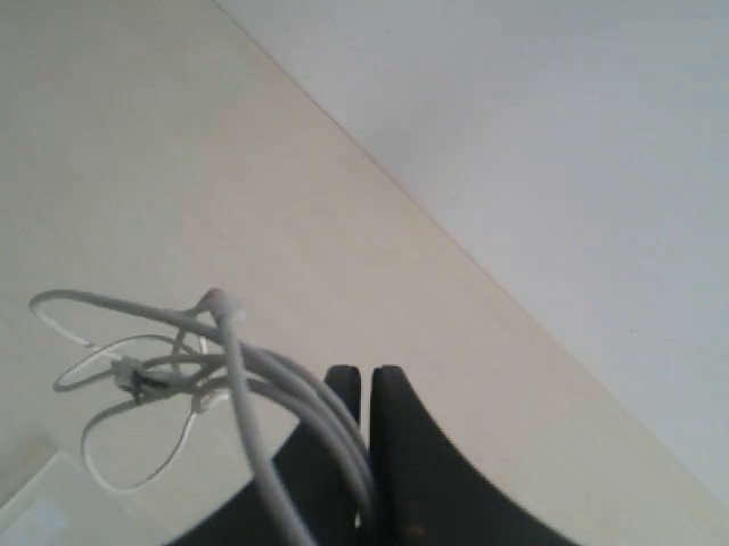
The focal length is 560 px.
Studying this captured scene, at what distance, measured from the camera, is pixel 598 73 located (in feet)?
1.37

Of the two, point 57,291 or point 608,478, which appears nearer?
point 57,291

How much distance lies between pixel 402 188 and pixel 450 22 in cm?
18.3

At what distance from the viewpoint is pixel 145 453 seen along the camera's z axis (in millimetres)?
377

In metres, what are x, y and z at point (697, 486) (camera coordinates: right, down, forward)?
(0.355, 0.249, 0.600)

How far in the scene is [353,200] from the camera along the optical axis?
1.858 ft

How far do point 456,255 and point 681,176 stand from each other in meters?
0.23

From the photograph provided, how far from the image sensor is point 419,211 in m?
0.60

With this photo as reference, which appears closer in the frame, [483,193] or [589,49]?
[589,49]

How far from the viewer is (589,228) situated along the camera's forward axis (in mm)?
493

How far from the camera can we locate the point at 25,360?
1.213ft

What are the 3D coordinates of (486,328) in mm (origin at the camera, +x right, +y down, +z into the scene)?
(125, 77, 568)

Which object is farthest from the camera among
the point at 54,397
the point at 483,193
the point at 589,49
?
the point at 483,193

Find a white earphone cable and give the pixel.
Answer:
[232, 342]

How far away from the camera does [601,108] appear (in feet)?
1.41

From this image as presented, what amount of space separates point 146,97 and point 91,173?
0.10m

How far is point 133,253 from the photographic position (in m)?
0.44

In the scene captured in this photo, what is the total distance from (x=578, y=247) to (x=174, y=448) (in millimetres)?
373
